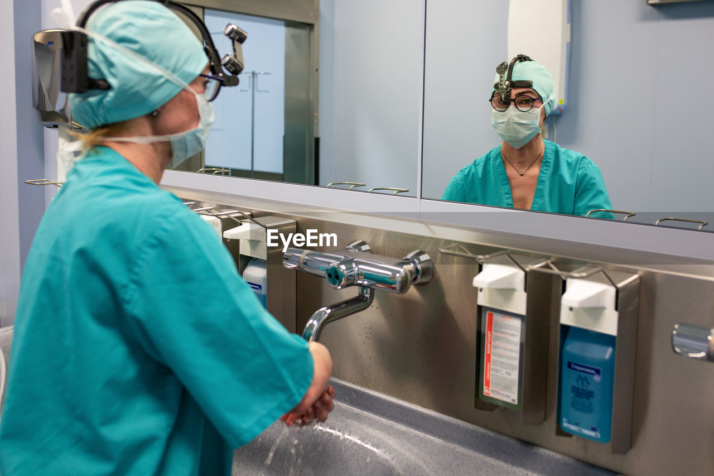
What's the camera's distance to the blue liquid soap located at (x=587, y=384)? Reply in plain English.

Its depth is about 1.42 metres.

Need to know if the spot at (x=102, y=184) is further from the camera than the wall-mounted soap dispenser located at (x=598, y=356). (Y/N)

N

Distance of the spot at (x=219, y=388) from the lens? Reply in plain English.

It's roughly 1.17 metres from the lens.

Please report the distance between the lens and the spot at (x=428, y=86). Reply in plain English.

1.64 metres, roughly.

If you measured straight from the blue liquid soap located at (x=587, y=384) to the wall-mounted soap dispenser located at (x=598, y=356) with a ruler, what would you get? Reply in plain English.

Best guess: 0.05 metres.

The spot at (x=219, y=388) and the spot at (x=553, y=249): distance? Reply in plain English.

0.61 metres or so.

